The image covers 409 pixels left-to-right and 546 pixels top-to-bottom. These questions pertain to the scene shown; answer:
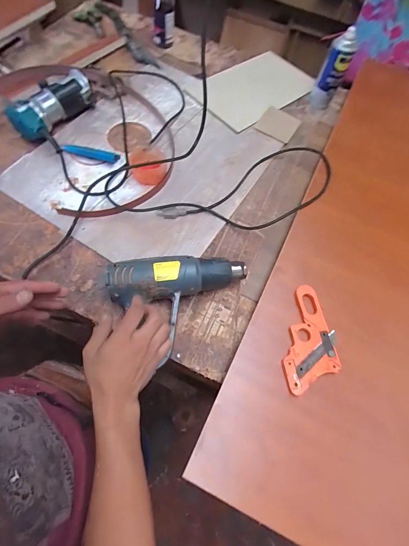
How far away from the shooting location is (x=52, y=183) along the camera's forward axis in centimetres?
67.4

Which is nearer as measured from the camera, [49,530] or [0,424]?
[49,530]

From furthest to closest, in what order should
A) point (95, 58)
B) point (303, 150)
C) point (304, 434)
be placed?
1. point (95, 58)
2. point (303, 150)
3. point (304, 434)

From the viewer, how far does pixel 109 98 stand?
0.794m

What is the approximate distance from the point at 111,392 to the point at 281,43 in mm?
2036

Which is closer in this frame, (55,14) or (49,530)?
(49,530)

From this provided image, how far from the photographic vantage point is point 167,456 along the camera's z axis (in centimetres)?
112.2

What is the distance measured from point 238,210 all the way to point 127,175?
0.863 ft

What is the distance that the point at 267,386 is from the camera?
0.470 metres

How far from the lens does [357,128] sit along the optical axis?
80.7 centimetres

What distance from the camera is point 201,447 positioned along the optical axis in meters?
0.428

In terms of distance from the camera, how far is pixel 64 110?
2.464 feet

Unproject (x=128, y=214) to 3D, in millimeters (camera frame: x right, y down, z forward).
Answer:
(-166, -128, 650)

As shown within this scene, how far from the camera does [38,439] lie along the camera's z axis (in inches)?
12.96

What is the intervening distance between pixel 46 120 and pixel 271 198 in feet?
1.861

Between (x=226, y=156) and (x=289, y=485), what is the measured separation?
2.243 ft

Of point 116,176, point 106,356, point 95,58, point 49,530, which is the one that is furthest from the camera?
point 95,58

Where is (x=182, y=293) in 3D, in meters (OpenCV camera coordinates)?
(-0.039, 0.038, 0.535)

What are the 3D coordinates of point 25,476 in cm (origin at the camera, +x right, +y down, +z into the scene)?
(-16.9, 19.2, 28.1)

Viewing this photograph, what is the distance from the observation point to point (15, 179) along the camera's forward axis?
686 millimetres

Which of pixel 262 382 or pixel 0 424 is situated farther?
pixel 262 382

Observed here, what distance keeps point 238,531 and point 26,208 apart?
3.817 ft

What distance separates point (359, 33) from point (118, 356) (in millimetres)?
1216
